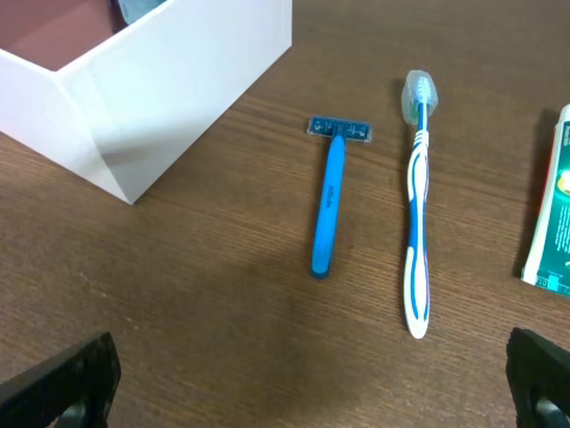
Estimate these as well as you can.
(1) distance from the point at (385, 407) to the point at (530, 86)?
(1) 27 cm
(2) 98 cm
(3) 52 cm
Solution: (1) 27 cm
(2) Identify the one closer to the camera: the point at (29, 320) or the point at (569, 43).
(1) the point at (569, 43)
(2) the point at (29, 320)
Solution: (2) the point at (29, 320)
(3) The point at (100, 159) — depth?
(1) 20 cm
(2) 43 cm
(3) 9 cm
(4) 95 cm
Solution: (1) 20 cm
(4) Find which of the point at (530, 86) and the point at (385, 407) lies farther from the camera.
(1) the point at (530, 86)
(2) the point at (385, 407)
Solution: (1) the point at (530, 86)
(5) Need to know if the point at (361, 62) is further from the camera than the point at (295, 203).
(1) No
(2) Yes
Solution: (2) Yes
